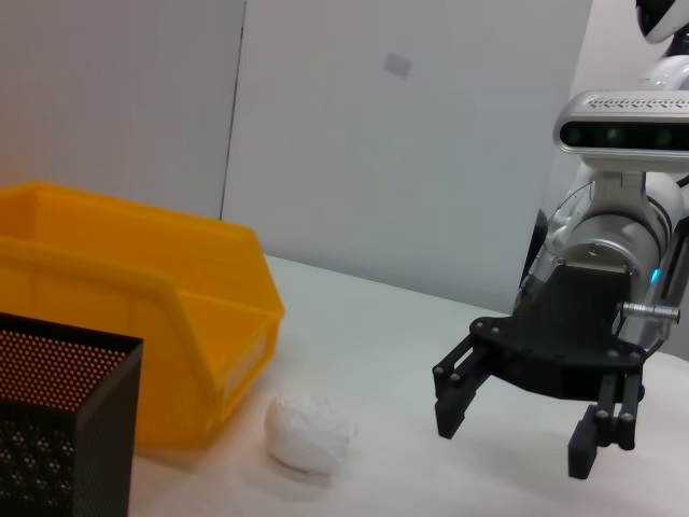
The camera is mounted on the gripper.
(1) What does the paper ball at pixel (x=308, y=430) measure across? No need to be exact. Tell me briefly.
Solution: About 57 mm.
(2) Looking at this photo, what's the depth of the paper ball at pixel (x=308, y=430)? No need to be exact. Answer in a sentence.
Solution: The paper ball at pixel (x=308, y=430) sits about 422 mm away.
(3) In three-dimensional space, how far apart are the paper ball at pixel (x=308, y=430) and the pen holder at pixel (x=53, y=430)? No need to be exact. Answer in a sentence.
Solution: My estimate is 199 mm.
